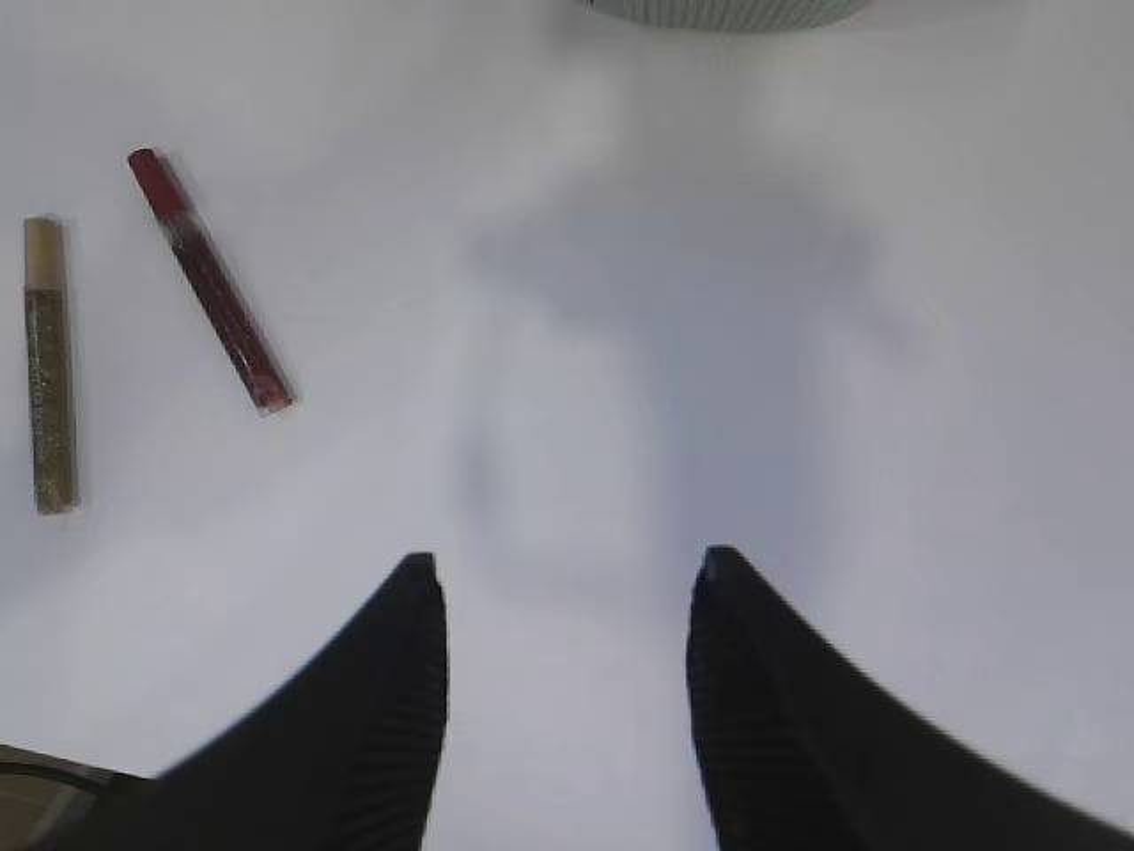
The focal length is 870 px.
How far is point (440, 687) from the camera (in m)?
0.11
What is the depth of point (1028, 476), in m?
0.37
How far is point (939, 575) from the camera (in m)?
0.37
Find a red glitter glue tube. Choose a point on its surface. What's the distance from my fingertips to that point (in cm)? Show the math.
Where the fingertips would meet: pixel (562, 574), depth ~ 12.1 cm
Red glitter glue tube: pixel (234, 327), depth ~ 37.8 cm
Ahead = object depth - fingertip depth = 37.8 - 12.1 = 25.7 cm
Right of the fingertips ~ -14.4 cm
Down from the fingertips ~ -5.3 cm
Straight-line distance = sqrt(ahead**2 + right**2 + down**2) = sqrt(25.7**2 + (-14.4)**2 + (-5.3)**2) = 29.9 cm
